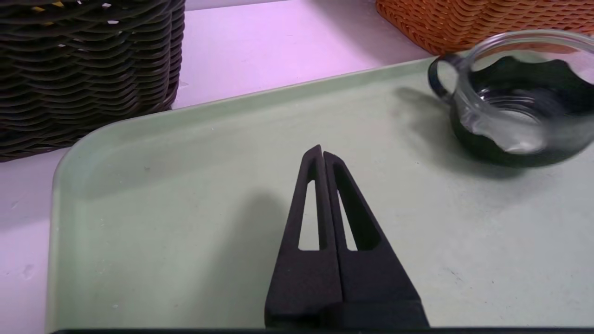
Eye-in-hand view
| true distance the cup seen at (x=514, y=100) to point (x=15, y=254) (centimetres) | 28.7 |
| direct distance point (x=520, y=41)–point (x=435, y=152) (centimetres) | 8.0 |
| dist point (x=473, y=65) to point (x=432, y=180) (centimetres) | 7.5 |
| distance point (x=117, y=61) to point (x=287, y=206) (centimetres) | 10.5 |
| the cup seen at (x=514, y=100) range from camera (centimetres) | 19.2 |
